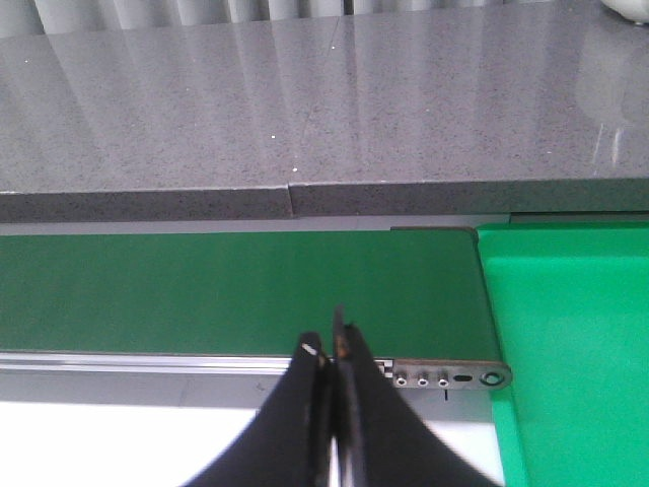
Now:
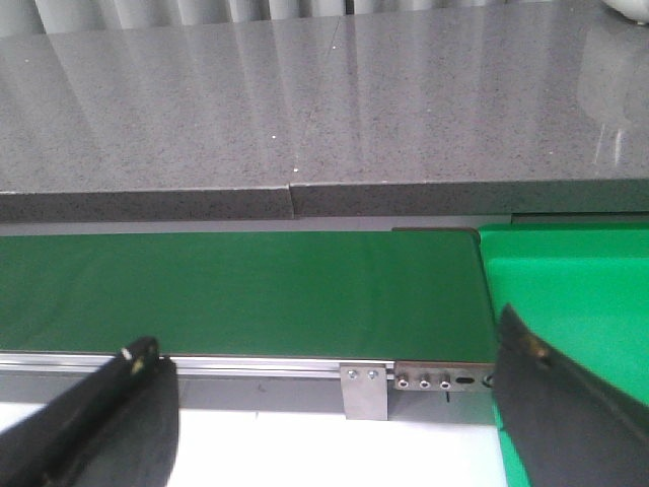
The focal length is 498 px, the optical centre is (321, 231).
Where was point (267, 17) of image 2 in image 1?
[266, 18]
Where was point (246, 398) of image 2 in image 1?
[246, 397]
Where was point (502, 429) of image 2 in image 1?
[500, 427]
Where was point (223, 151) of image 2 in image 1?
[222, 151]
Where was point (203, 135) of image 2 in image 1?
[202, 135]
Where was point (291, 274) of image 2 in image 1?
[290, 273]
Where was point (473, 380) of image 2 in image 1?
[471, 378]
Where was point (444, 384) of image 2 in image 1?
[442, 381]
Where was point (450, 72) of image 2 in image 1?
[449, 72]
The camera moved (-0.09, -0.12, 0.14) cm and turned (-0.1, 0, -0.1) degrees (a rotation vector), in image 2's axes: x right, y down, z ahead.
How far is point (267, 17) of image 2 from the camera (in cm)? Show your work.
Match in image 1: (266, 18)
Lens distortion: small
Without the rotation = (266, 18) rotated by (0.1, 0, 0.1) degrees = (266, 17)
Parallax in x = 266 - 267 = -1 px, too small to triangulate
Depth ~ 104.4 cm
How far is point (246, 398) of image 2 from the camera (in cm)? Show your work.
Match in image 1: (246, 397)
Lens distortion: small
Without the rotation = (246, 397) rotated by (0.1, 0, 0.1) degrees = (246, 396)
Parallax in y = 396 - 398 = -2 px, too small to triangulate
Depth ~ 42.5 cm
